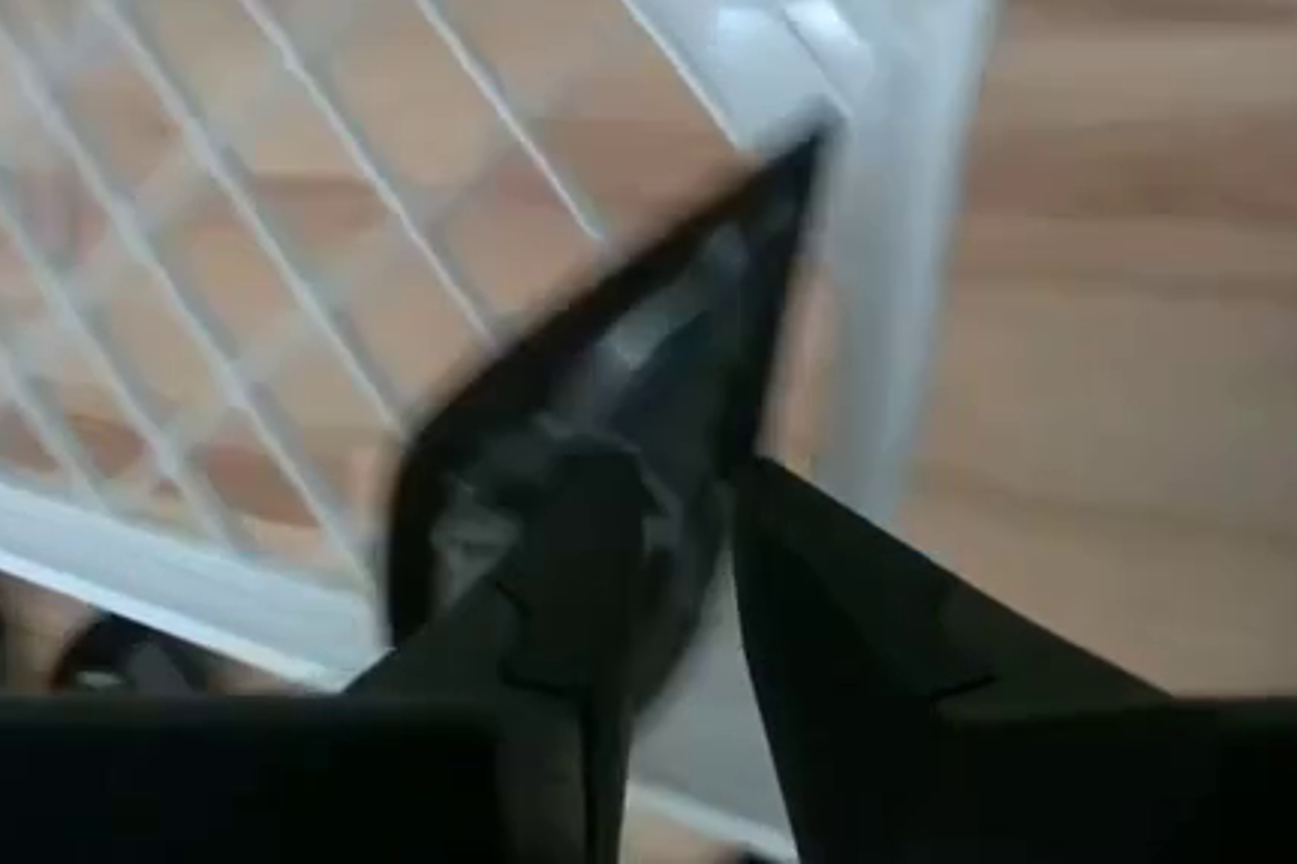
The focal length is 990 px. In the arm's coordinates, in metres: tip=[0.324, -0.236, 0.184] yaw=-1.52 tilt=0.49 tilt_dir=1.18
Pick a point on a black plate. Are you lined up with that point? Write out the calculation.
Black plate: at (609, 395)
Going straight down, the gripper lands at: (717, 480)
Gap right in the image ≈ -0.013 m
Gap up in the image ≈ 0.010 m
Image right, in the arm's axes = (cos(yaw), sin(yaw)) = (cos(-1.52), sin(-1.52)) = (0.051, -0.999)
Image up, in the arm's axes = (-sin(yaw), cos(yaw)) = (0.999, 0.051)
Move = gap right · image right + gap up · image up = -0.013 · (0.051, -0.999) + 0.010 · (0.999, 0.051) = (0.009, 0.013) m
Goal = tip + move = (0.324, -0.236) + (0.009, 0.013) = (0.333, -0.223) m
Length of the move = √(0.009² + 0.013²) = 0.016 m
Lined up (within 0.02 m)? 0.016 < 0.02, so yes
